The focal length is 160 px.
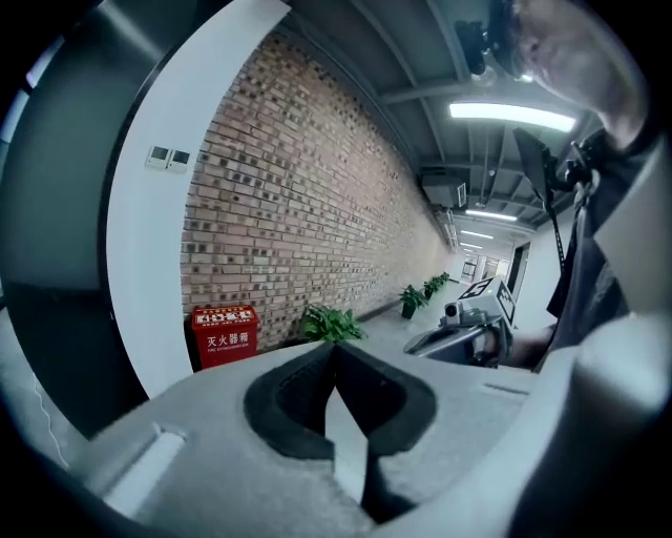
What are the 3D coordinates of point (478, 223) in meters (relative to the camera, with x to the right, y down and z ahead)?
(4.266, -1.230, 3.716)

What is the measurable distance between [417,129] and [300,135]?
193.9cm

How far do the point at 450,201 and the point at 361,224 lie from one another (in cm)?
262.5

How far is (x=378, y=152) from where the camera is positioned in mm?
1661

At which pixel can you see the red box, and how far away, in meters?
(223, 335), 0.709 meters

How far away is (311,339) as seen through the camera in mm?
1113

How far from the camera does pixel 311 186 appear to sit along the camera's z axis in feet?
3.77

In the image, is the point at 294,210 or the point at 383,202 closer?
the point at 294,210

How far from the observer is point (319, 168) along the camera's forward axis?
1.16 meters

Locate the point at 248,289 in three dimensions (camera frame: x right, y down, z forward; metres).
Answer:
(-0.591, 0.171, 0.986)

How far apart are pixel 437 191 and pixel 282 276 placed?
3.25 meters

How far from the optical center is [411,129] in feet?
5.87

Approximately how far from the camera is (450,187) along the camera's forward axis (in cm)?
235.2

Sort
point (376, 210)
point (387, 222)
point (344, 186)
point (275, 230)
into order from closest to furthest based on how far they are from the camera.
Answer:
1. point (275, 230)
2. point (344, 186)
3. point (376, 210)
4. point (387, 222)

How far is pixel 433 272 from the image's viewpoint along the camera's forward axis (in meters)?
5.42

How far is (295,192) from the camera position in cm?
107.0

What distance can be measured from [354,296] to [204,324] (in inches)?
64.15
